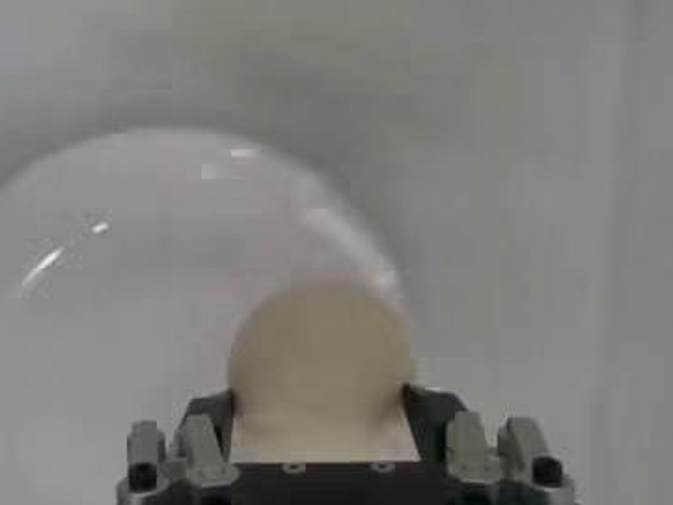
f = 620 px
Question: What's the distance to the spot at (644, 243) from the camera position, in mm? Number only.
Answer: 493

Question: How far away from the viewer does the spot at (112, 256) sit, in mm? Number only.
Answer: 346

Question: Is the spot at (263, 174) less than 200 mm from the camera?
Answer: nope

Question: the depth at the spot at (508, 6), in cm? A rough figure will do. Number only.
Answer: 45

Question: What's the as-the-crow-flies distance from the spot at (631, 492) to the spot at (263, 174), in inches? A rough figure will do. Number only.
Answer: 15

